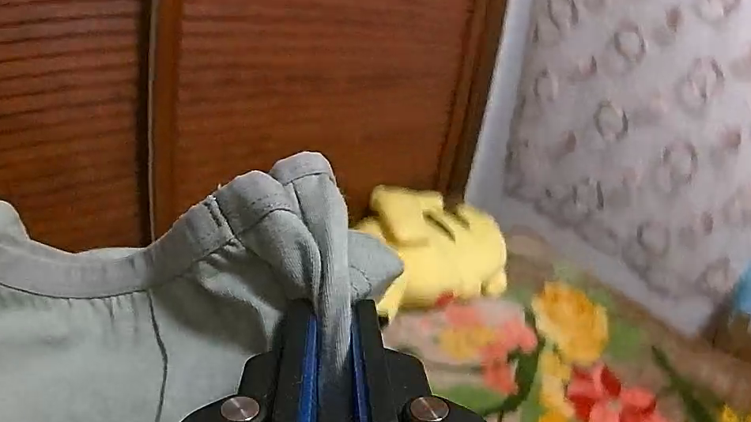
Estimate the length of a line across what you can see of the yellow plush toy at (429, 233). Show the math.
Physical size ≈ 23.0 cm
Edge pixels: (421, 191), (443, 300)
Size in the image = √((443 − 421)² + (300 − 191)²) = 111 px
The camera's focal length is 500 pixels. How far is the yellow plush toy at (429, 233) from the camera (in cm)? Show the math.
Distance = focal length × physical size / size in the image = 500 × 23.0 / 111 = 103.6 cm
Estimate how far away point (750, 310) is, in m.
1.148
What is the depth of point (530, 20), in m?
1.856
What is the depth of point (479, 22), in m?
1.040
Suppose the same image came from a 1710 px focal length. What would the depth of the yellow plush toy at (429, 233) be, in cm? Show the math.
Distance = focal length × physical size / size in the image = 1710 × 23.0 / 111 = 354.3 cm
